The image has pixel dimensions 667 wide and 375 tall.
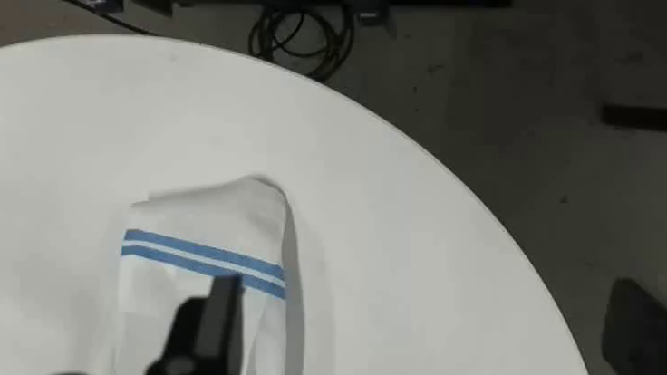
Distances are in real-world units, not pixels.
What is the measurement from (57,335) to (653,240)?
1.089 metres

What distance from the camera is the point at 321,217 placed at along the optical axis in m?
0.574

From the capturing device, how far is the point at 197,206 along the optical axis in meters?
0.567

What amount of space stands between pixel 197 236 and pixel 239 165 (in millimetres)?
72

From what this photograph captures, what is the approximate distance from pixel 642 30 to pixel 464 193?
2.785 feet

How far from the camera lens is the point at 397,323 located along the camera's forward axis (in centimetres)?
57.9

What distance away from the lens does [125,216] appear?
0.593 m

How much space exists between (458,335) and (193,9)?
956 millimetres

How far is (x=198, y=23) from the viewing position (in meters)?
1.317

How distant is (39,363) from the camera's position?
62.4 centimetres

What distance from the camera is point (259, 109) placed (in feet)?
1.863

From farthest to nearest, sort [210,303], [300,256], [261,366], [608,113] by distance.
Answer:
[608,113]
[300,256]
[261,366]
[210,303]

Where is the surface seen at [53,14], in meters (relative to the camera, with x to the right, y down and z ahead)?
(-0.562, -0.348, 1.329)

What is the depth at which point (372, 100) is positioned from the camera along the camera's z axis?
1296 millimetres

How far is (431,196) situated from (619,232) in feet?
2.811

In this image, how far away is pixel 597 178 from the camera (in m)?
1.272

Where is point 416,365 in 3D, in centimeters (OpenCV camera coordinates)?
(7.3, 15.7, 58.3)

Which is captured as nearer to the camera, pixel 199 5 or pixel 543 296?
pixel 543 296

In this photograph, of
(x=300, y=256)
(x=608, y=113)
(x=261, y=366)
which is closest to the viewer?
(x=261, y=366)

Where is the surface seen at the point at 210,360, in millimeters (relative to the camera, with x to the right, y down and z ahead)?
(-22, 31, 117)

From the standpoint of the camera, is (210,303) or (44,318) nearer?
(210,303)

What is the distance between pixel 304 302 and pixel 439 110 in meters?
0.774

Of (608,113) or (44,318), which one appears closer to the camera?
(44,318)
